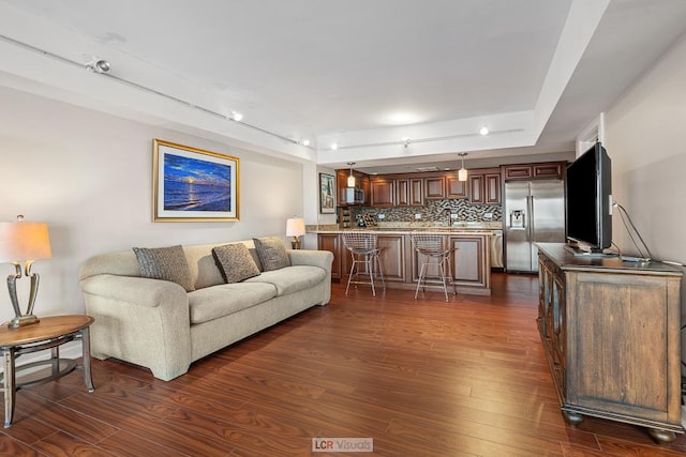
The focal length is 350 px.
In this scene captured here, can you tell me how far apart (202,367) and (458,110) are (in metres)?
4.07

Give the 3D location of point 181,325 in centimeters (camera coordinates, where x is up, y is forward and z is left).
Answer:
(-70, 252, 116)

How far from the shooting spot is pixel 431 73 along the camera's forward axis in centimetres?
334

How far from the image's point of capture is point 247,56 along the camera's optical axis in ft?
9.72

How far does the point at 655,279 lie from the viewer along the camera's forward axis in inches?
67.1

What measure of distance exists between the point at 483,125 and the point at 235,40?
3446 mm

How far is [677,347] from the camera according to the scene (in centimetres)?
168

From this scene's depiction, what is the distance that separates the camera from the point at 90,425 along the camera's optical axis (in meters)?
1.94

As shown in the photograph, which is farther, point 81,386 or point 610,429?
point 81,386

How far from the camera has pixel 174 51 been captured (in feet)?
9.40

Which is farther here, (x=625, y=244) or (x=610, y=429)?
(x=625, y=244)

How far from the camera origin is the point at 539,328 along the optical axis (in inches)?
124

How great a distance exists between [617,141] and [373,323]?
8.82ft

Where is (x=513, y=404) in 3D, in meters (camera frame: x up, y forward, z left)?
(-1.04, 2.08, -1.01)

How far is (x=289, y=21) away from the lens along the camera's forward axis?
246 cm

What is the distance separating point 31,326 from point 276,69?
2682mm

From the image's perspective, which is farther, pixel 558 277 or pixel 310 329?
pixel 310 329

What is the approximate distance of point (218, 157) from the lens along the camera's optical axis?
4.23 meters

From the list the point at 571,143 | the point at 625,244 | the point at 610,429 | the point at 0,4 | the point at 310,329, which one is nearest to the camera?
the point at 610,429

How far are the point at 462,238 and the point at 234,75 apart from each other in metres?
3.60

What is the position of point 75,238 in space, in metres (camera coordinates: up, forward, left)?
(-0.08, 2.87, 2.19)

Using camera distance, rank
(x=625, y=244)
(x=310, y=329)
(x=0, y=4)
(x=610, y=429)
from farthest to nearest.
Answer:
(x=310, y=329), (x=625, y=244), (x=0, y=4), (x=610, y=429)

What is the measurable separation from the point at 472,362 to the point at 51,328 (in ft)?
9.38
